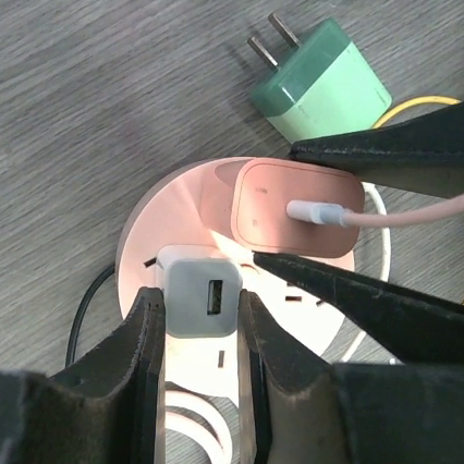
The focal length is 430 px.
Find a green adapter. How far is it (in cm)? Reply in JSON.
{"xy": [325, 92], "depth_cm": 16.8}
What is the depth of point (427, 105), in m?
0.207
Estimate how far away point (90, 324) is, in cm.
19.6
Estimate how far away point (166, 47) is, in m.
0.178
